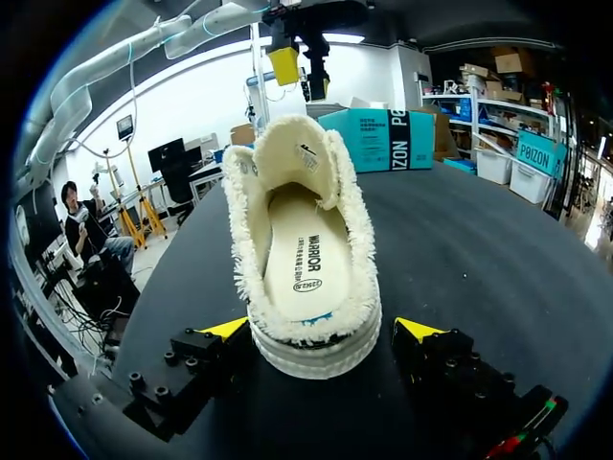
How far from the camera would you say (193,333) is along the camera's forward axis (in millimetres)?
71

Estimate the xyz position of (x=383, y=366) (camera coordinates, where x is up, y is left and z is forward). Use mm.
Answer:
(-67, -35, 91)

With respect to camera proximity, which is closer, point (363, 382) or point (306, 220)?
point (363, 382)

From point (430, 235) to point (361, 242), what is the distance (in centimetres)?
14.2

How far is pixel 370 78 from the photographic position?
2.532 metres

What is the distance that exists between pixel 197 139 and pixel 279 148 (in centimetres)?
343.0

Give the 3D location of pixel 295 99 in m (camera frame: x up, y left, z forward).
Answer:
(2.220, 0.369, 2.496)

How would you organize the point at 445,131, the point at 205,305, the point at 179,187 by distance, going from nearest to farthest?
the point at 205,305, the point at 445,131, the point at 179,187

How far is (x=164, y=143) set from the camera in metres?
2.366

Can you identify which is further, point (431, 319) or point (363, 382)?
point (431, 319)

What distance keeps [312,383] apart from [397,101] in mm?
3971

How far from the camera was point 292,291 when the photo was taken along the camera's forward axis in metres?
0.103

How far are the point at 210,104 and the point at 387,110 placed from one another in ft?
11.147

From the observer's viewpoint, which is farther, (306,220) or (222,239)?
(222,239)

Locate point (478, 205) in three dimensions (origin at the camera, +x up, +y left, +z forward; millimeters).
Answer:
(63, -258, 248)

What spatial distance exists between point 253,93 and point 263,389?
72.52 inches

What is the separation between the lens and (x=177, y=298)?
14.9 cm

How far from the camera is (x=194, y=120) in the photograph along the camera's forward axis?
7.821ft

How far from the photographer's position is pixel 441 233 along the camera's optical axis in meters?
0.193

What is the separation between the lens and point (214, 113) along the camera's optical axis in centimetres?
243.3

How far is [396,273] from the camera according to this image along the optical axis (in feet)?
0.500

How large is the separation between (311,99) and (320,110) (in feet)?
9.157

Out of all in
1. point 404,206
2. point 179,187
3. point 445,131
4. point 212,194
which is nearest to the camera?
point 404,206
